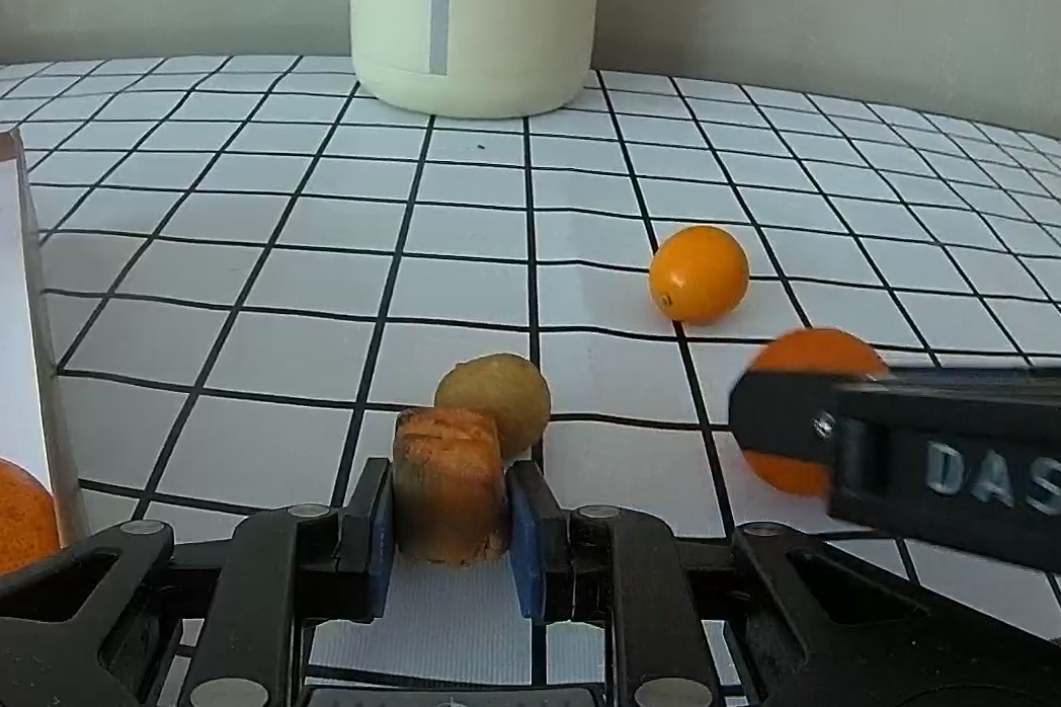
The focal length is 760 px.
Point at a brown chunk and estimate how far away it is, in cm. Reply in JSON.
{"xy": [450, 490], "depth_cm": 13.3}
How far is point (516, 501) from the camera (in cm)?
12.4
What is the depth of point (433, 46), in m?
0.351
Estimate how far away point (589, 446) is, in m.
0.192
